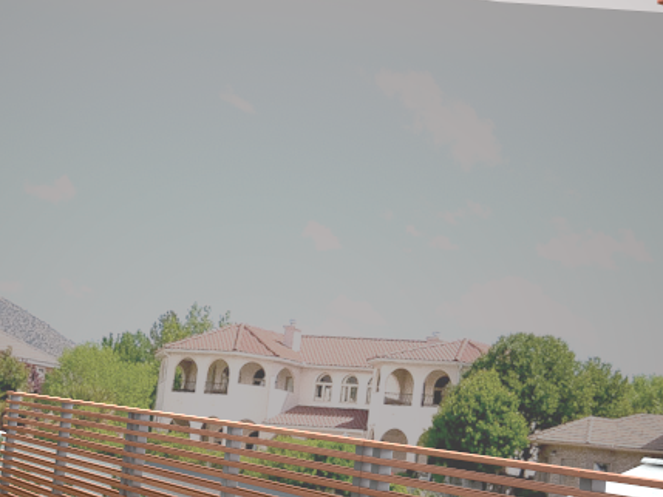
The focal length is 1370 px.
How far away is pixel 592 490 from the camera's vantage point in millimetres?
5869

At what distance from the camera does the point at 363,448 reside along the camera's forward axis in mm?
7563

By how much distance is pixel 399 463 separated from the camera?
7142 mm

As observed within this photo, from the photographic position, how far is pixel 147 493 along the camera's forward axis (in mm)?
10128
